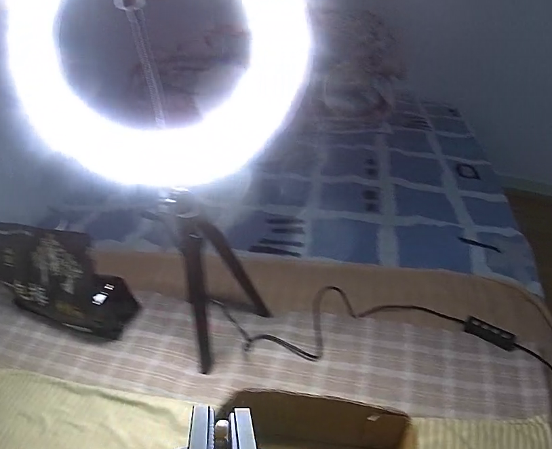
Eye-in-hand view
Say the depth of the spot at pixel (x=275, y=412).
approximately 34.2 cm
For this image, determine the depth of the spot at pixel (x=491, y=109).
approximately 143.9 cm
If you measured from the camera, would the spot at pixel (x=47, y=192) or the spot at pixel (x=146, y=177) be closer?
the spot at pixel (x=146, y=177)
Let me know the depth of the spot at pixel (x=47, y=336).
approximately 49.7 cm
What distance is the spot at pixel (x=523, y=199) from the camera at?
approximately 148.8 cm
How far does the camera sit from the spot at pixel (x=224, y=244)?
approximately 45.7 cm
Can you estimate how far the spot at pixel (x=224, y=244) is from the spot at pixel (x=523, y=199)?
approximately 149.1 cm
